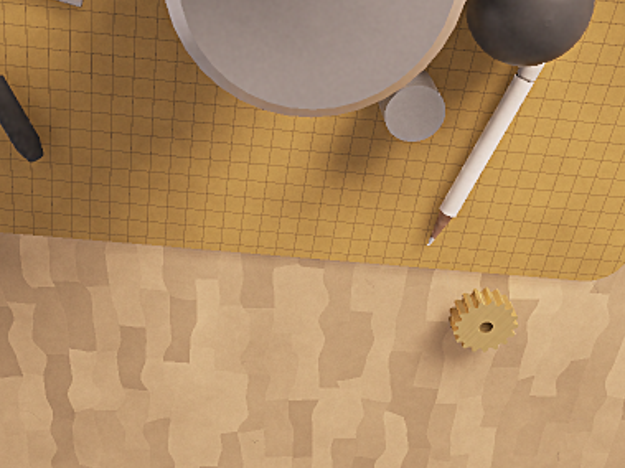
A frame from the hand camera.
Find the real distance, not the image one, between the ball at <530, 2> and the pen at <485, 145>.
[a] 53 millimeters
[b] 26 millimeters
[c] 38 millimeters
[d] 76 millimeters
[d] 76 millimeters
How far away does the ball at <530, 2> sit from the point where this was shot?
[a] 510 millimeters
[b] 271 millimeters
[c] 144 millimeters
[b] 271 millimeters
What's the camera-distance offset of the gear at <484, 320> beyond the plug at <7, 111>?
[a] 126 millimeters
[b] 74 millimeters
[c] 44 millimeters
[b] 74 millimeters
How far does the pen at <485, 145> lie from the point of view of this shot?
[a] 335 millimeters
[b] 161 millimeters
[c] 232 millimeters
[a] 335 millimeters
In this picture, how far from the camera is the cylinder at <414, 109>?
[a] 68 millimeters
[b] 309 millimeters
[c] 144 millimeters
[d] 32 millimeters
[b] 309 millimeters
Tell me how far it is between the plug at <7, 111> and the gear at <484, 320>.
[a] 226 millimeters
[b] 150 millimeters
[a] 226 millimeters
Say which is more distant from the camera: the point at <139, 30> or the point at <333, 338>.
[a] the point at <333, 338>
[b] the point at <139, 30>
[a] the point at <333, 338>
